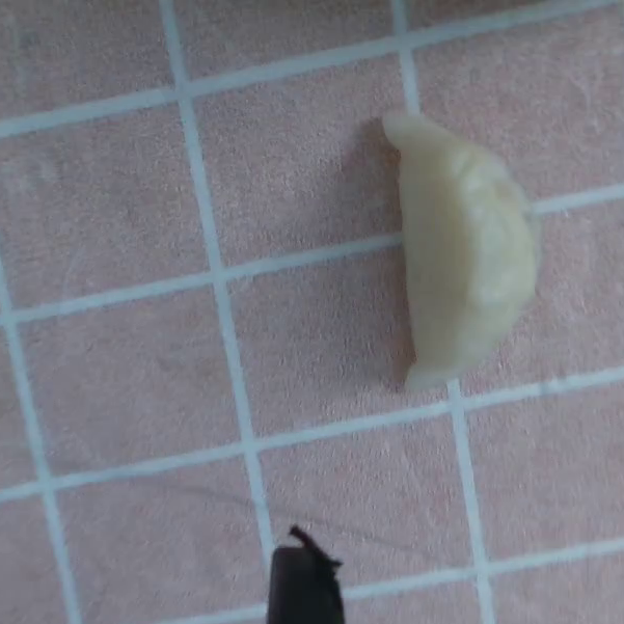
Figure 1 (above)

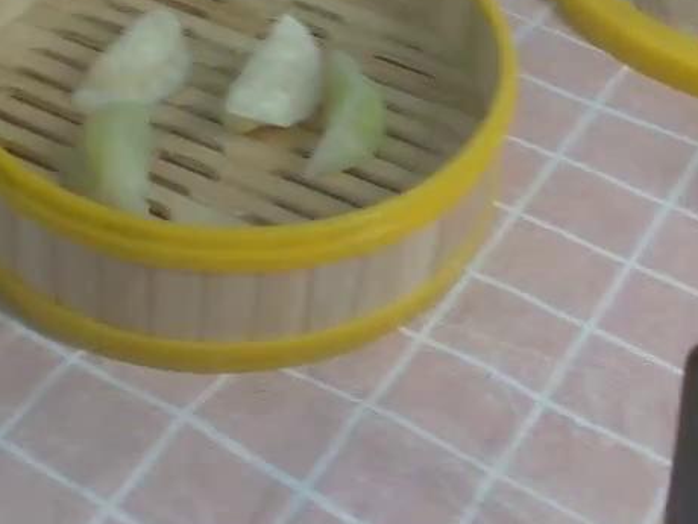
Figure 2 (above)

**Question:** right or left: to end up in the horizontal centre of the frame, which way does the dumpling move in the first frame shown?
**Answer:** left

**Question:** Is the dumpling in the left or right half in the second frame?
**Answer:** left

